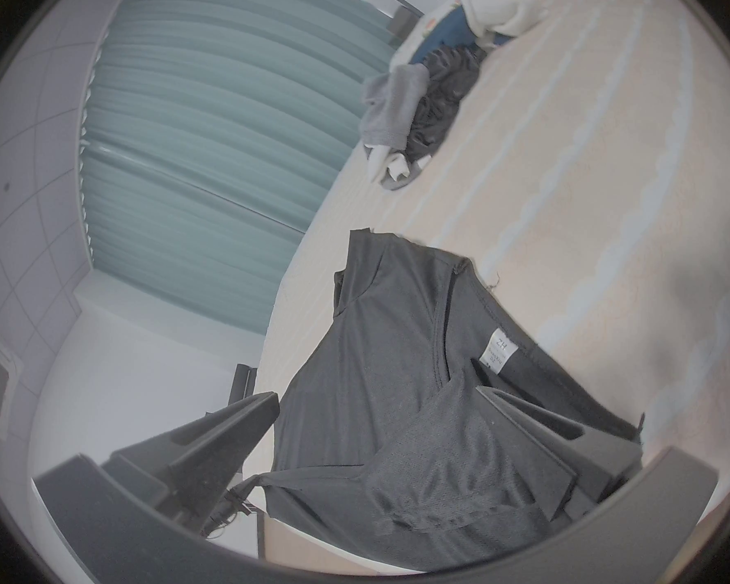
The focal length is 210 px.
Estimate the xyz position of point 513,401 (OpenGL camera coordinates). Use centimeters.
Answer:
(5.9, -4.4, -6.8)

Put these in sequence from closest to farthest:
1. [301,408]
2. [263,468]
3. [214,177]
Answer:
[301,408]
[263,468]
[214,177]

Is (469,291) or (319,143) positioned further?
(319,143)

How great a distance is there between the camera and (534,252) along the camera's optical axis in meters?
0.125

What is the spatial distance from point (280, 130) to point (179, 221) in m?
1.209

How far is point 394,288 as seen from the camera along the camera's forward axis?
25.4cm

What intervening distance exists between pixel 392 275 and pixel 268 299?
232.3 centimetres

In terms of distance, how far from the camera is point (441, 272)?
196 mm

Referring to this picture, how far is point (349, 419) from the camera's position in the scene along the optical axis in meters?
0.241

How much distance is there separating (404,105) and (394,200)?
0.511 feet

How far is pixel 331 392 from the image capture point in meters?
0.301

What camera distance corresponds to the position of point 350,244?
1.232ft

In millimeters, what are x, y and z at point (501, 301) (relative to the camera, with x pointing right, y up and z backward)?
(100, -7, -139)

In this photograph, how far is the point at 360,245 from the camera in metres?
0.356

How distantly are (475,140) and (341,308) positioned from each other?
0.315 m

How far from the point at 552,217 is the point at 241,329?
119.06 inches

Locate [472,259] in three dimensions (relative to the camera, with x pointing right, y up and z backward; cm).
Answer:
(9.5, 2.9, -17.4)

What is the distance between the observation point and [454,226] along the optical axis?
8.10 inches

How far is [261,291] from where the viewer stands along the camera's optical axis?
2.197 meters

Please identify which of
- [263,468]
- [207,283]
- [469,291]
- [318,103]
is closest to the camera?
[469,291]

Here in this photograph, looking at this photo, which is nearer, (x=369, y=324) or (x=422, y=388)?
(x=422, y=388)

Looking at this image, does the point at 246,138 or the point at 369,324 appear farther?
the point at 246,138

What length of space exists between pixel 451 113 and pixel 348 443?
49.3 cm
